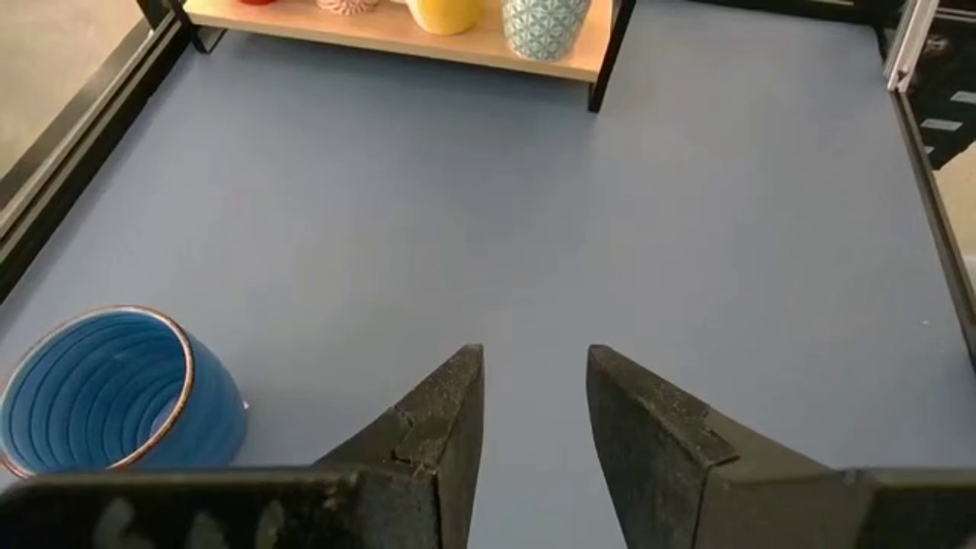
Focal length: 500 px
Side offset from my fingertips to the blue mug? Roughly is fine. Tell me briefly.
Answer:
0.23 metres left to line up with the blue mug.
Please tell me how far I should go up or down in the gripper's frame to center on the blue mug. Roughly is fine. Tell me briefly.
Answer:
A correction of 0.10 metres down.
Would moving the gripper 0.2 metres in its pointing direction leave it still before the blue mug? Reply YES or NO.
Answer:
NO
